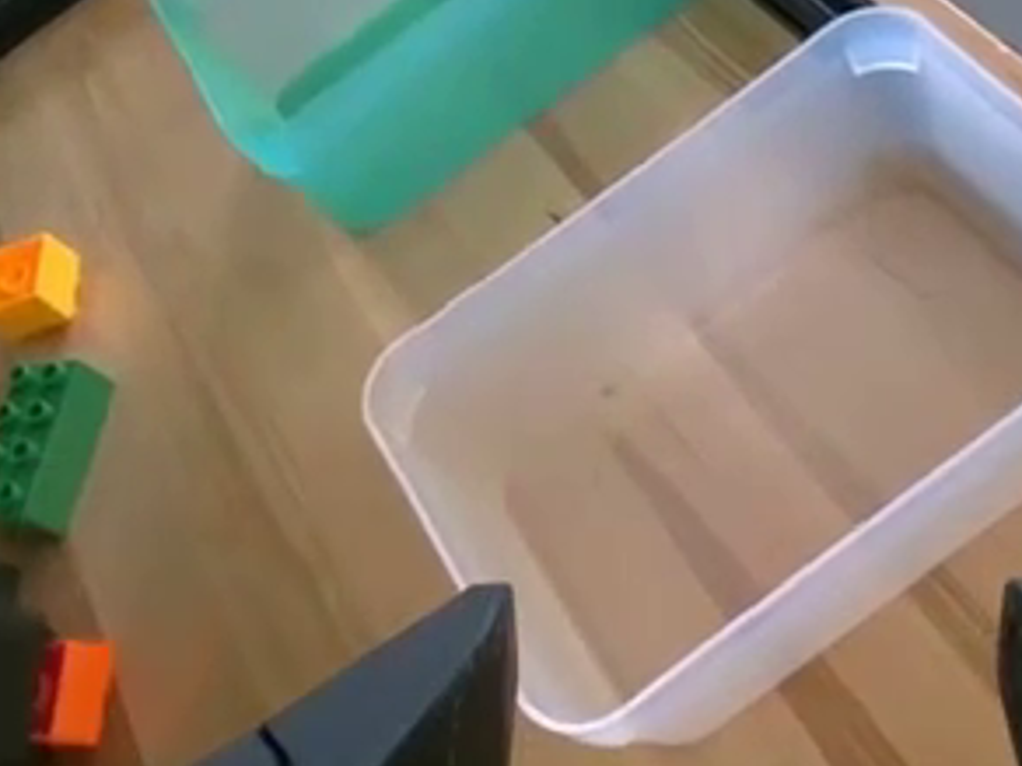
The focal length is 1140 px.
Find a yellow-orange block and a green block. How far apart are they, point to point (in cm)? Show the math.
Yellow-orange block: at (29, 271), depth ≈ 44.8 cm
Green block: at (29, 470), depth ≈ 40.5 cm
Gap in the image plane ≈ 8.1 cm
Depth gap = 44.8 - 40.5 = 4.3 cm
Distance = √(gap in the image plane² + depth gap²) = √(8.1² + 4.3²) = 9.2 cm
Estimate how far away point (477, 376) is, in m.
0.33
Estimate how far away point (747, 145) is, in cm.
32.5
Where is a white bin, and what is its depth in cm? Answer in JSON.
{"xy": [715, 417], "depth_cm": 34.8}
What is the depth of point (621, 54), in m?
0.43
